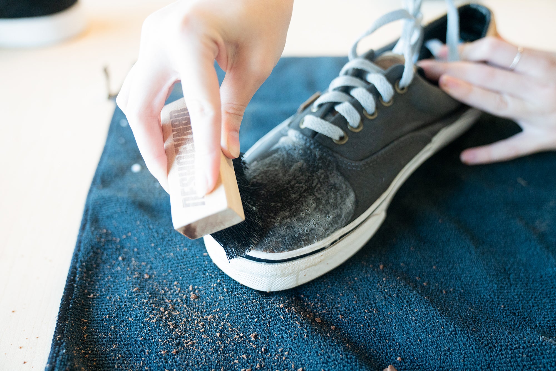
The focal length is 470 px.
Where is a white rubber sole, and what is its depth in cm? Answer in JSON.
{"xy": [334, 242], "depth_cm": 30.4}
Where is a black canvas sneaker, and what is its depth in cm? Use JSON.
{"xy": [351, 152], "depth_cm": 32.0}
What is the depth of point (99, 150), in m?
0.41
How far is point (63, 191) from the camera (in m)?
0.37
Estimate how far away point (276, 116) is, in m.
0.44
